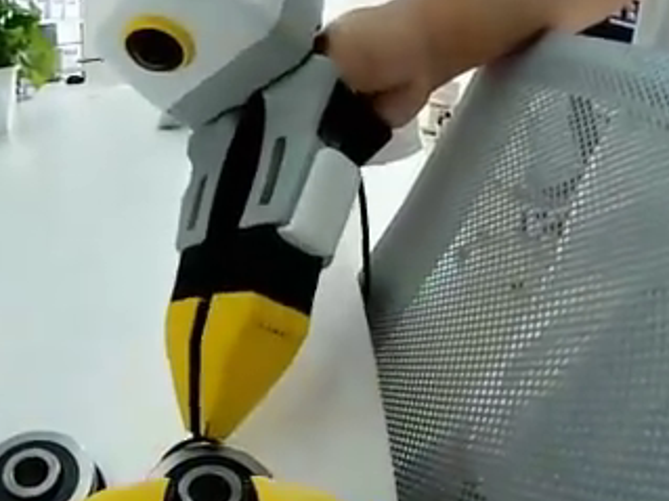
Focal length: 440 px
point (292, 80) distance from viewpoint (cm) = 15.4
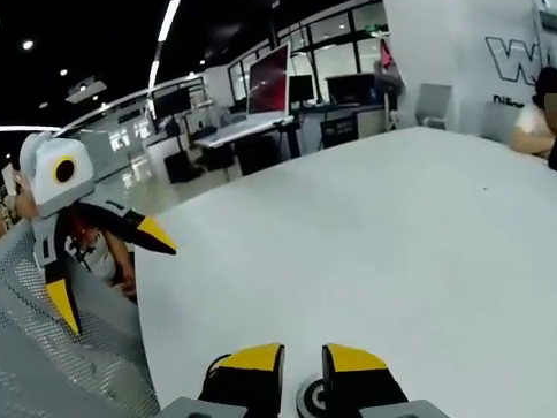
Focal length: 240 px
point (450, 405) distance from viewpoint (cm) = 9.6
